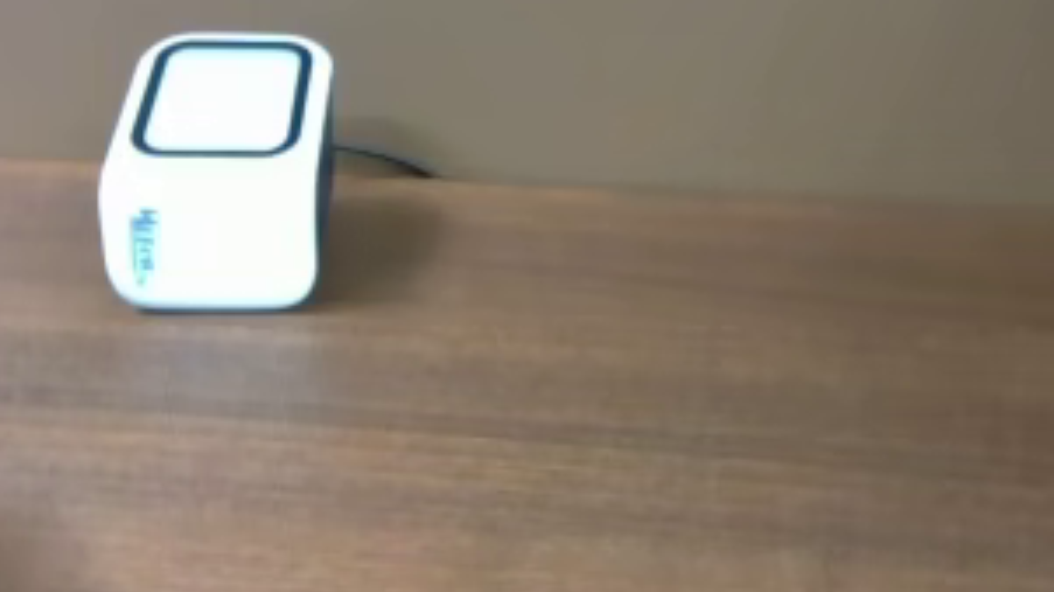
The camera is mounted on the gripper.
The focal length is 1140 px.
Q1. How much jaw opening does the white scanner at pixel (215,162) require? Reply in plain English.
A1. The white scanner at pixel (215,162) measures 94 mm across.

Q2. Find the distance between the white scanner at pixel (215,162) and the camera. Reply in plain English.
A2. The range from the camera to the white scanner at pixel (215,162) is 480 mm.

